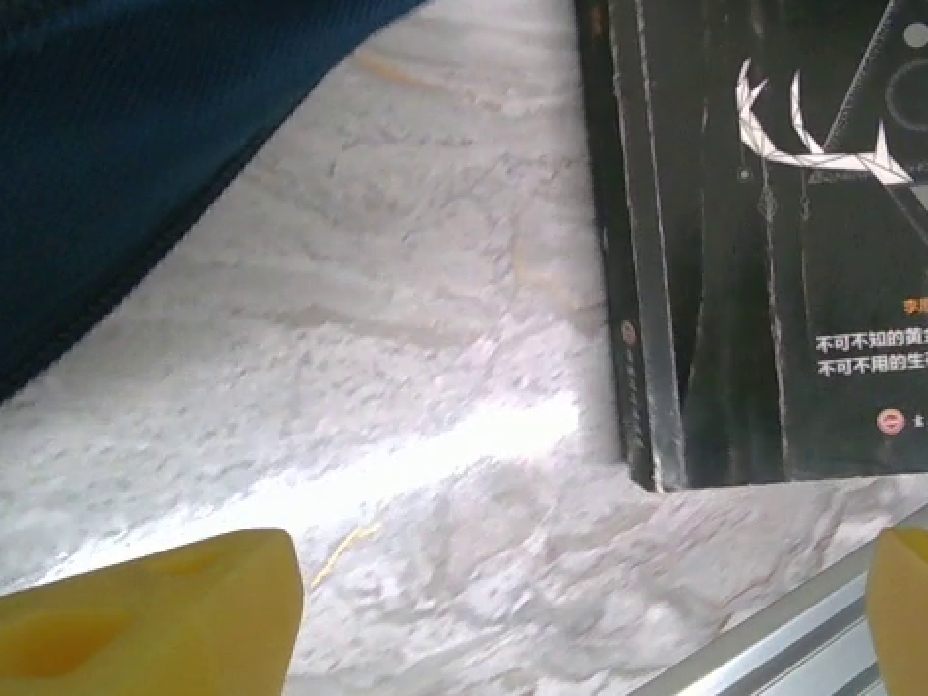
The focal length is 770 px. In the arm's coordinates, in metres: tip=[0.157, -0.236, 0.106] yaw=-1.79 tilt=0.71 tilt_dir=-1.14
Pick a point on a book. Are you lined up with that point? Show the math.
Book: pixel (877, 144)
Going straight down, the gripper lands at: (338, 421)
Offset right in the picture ≈ 0.106 m
Offset up in the picture ≈ 0.062 m
Picture right, in the arm's axes = (cos(yaw), sin(yaw)) = (cos(-1.79), sin(-1.79)) = (-0.217, -0.976)
Picture up, in the arm's axes = (-sin(yaw), cos(yaw)) = (0.976, -0.217)
Move = offset right × picture right + offset up × picture up = 0.106 × (-0.217, -0.976) + 0.062 × (0.976, -0.217) = (0.038, -0.117) m
Target = tip + move = (0.157, -0.236) + (0.038, -0.117) = (0.195, -0.353) m
Length of the move = √(0.038² + (-0.117)²) = 0.123 m
Lined up (within 0.02 m)? 0.123 ≥ 0.02, so no
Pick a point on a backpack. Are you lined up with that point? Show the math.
Backpack: pixel (150, 46)
Going straight down, the gripper lands at: (338, 421)
Offset right in the picture ≈ -0.036 m
Offset up in the picture ≈ 0.075 m
Picture right, in the arm's axes = (cos(yaw), sin(yaw)) = (cos(-1.79), sin(-1.79)) = (-0.217, -0.976)
Picture up, in the arm's axes = (-sin(yaw), cos(yaw)) = (0.976, -0.217)
Move = offset right × picture right + offset up × picture up = -0.036 × (-0.217, -0.976) + 0.075 × (0.976, -0.217) = (0.081, 0.019) m
Target = tip + move = (0.157, -0.236) + (0.081, 0.019) = (0.238, -0.217) m
Length of the move = √(0.081² + 0.019²) = 0.083 m
Lined up (within 0.02 m)? 0.083 ≥ 0.02, so no
